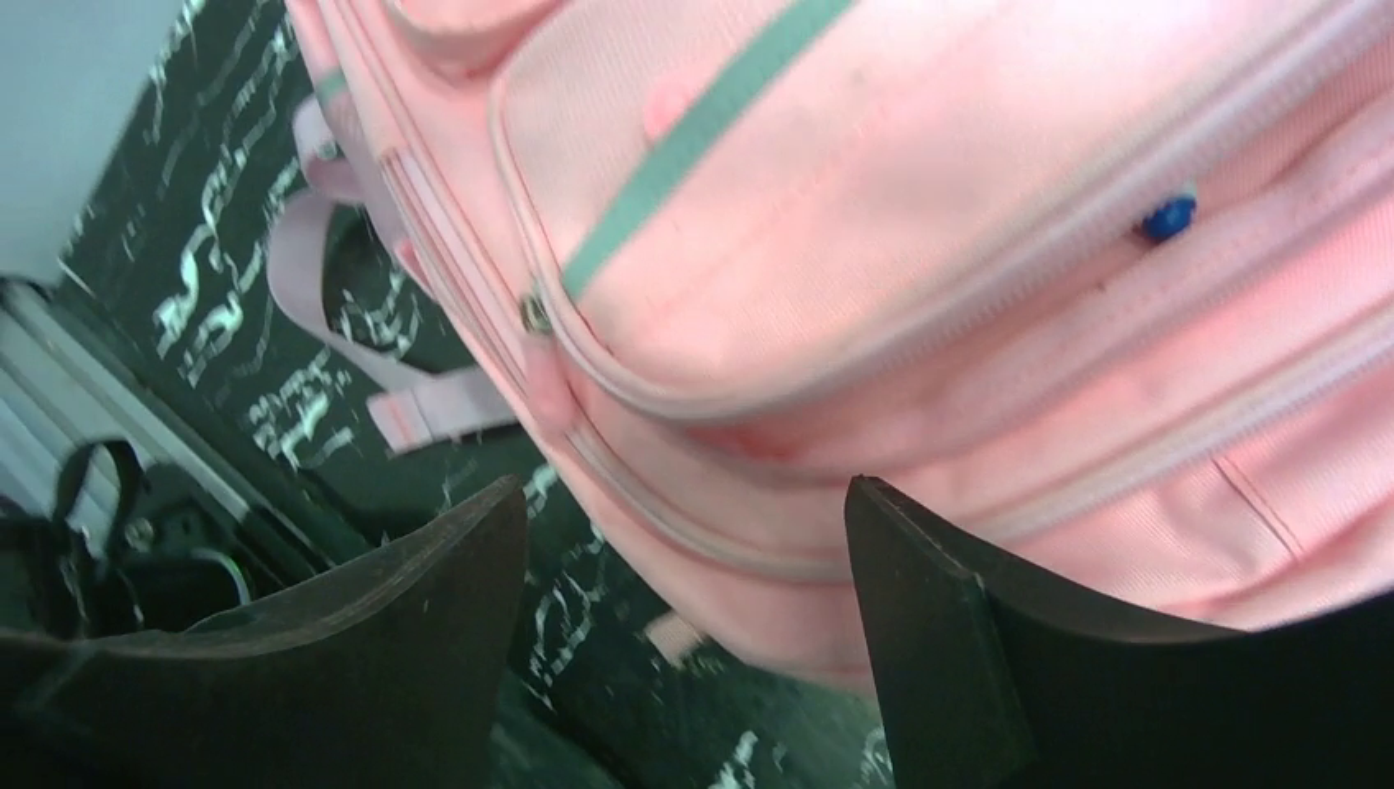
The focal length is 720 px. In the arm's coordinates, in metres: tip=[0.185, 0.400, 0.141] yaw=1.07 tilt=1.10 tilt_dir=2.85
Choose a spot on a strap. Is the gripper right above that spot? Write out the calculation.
Strap: at (428, 410)
Spot straight below the gripper: (727, 498)
Offset right in the image ≈ -0.170 m
Offset up in the image ≈ 0.047 m
Image right, in the arm's axes = (cos(yaw), sin(yaw)) = (cos(1.07), sin(1.07)) = (0.480, 0.877)
Image up, in the arm's axes = (-sin(yaw), cos(yaw)) = (-0.877, 0.480)
Move = offset right × image right + offset up × image up = -0.170 × (0.480, 0.877) + 0.047 × (-0.877, 0.480) = (-0.123, -0.127) m
Goal = tip + move = (0.185, 0.400) + (-0.123, -0.127) = (0.062, 0.273) m
Distance to move = √((-0.123)² + (-0.127)²) = 0.177 m
Lined up (within 0.02 m)? 0.177 ≥ 0.02, so no
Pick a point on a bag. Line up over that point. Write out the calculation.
Bag: at (796, 250)
Spot straight below the gripper: (727, 498)
Offset right in the image ≈ 0.030 m
Offset up in the image ≈ 0.041 m
Image right, in the arm's axes = (cos(yaw), sin(yaw)) = (cos(1.07), sin(1.07)) = (0.480, 0.877)
Image up, in the arm's axes = (-sin(yaw), cos(yaw)) = (-0.877, 0.480)
Move = offset right × image right + offset up × image up = 0.030 × (0.480, 0.877) + 0.041 × (-0.877, 0.480) = (-0.022, 0.046) m
Goal = tip + move = (0.185, 0.400) + (-0.022, 0.046) = (0.163, 0.446) m
Distance to move = √((-0.022)² + 0.046²) = 0.051 m
Lined up to begin with (within 0.02 m)? 0.051 ≥ 0.02, so no
